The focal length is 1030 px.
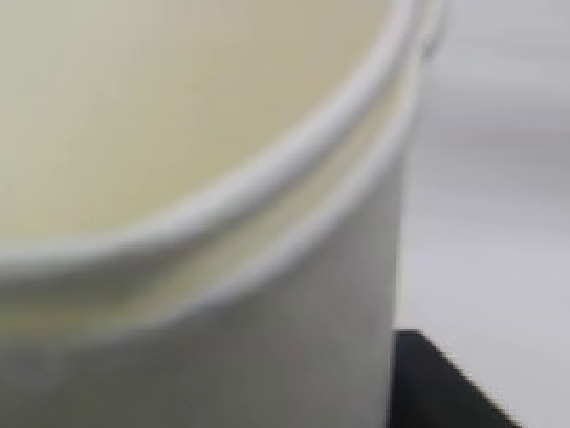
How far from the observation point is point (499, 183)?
0.404m

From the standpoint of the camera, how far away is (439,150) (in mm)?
419

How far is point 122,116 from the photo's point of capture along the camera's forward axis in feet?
0.388

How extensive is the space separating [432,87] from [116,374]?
1.303ft

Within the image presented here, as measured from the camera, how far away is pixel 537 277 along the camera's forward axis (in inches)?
14.23

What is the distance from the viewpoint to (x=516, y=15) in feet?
1.703

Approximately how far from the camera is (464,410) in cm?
9.9

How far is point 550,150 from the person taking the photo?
42.5 centimetres

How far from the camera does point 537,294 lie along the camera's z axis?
1.164 feet

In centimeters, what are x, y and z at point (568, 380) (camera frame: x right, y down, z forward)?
(8.3, 4.9, 32.5)

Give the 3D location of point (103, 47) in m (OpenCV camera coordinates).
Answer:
(-0.020, -0.019, 0.114)

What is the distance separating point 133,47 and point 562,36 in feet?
1.382

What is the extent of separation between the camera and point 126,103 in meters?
0.118

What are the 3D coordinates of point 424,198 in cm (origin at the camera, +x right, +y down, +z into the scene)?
(5.1, -0.6, 39.2)

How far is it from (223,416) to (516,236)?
312 millimetres

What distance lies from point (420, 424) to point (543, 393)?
0.756 feet
